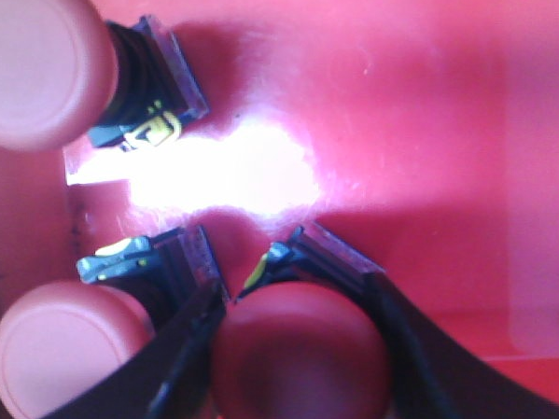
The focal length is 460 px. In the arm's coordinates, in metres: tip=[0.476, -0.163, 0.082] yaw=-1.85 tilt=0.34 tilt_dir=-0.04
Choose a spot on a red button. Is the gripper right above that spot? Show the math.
Red button: pixel (300, 353)
Going straight down, the gripper lands at: (301, 313)
Offset right in the image ≈ 0.002 m
Offset up in the image ≈ 0.002 m
Image right, in the arm's axes = (cos(yaw), sin(yaw)) = (cos(-1.85), sin(-1.85)) = (-0.276, -0.961)
Image up, in the arm's axes = (-sin(yaw), cos(yaw)) = (0.961, -0.276)
Move = offset right × image right + offset up × image up = 0.002 × (-0.276, -0.961) + 0.002 × (0.961, -0.276) = (0.001, -0.002) m
Goal = tip + move = (0.476, -0.163) + (0.001, -0.002) = (0.477, -0.165) m
Distance to move = √(0.001² + (-0.002)²) = 0.002 m
Lined up (within 0.02 m)? 0.002 < 0.02, so yes
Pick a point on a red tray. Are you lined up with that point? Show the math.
Red tray: pixel (441, 114)
Going straight down, the gripper lands at: (301, 313)
Offset right in the image ≈ 0.047 m
Offset up in the image ≈ 0.055 m
Image right, in the arm's axes = (cos(yaw), sin(yaw)) = (cos(-1.85), sin(-1.85)) = (-0.276, -0.961)
Image up, in the arm's axes = (-sin(yaw), cos(yaw)) = (0.961, -0.276)
Move = offset right × image right + offset up × image up = 0.047 × (-0.276, -0.961) + 0.055 × (0.961, -0.276) = (0.040, -0.060) m
Goal = tip + move = (0.476, -0.163) + (0.040, -0.060) = (0.516, -0.223) m
Distance to move = √(0.040² + (-0.060)²) = 0.072 m
Lined up (within 0.02 m)? 0.072 ≥ 0.02, so no
